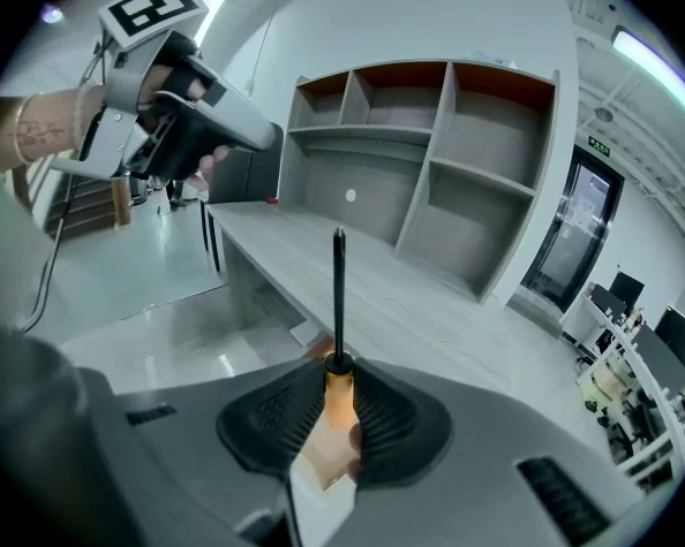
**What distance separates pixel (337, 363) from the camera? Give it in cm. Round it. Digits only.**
10

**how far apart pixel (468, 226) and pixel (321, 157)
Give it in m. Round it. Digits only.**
0.67

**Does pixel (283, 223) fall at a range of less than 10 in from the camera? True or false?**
False.

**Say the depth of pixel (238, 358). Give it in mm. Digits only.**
809

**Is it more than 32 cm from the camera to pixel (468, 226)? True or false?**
True.

